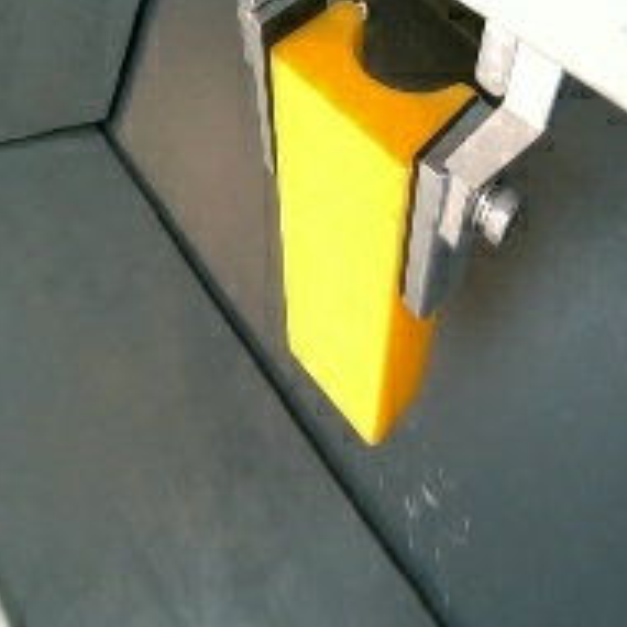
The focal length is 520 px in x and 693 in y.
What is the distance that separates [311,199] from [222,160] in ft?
0.879

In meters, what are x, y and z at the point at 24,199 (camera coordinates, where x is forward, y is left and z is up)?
(0.451, 0.249, 0.074)

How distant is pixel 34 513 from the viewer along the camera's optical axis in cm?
36.1

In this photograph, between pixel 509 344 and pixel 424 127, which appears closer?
pixel 424 127

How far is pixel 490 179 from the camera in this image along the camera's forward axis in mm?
102

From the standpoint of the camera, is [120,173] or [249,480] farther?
[120,173]

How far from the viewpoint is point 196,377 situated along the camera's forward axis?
385 millimetres

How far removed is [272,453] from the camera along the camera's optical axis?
0.362 meters

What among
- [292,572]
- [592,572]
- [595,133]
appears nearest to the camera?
[595,133]

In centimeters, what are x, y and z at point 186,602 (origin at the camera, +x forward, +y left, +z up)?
(33.5, 8.2, -14.0)

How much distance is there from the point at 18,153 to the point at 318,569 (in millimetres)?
381

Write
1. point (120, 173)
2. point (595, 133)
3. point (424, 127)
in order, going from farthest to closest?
1. point (120, 173)
2. point (595, 133)
3. point (424, 127)

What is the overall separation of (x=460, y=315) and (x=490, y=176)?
208mm

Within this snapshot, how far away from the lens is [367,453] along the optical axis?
13.70 inches

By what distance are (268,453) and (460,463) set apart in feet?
0.430

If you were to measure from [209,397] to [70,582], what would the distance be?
12.6cm

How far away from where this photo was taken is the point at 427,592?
1.091ft

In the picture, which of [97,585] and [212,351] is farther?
[212,351]

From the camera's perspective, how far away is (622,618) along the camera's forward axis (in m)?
0.266

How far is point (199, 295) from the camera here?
408 millimetres

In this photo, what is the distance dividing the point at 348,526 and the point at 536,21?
301 millimetres

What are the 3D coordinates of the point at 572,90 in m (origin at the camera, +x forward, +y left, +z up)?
(0.256, -0.132, 0.085)

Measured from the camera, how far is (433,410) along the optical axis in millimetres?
317
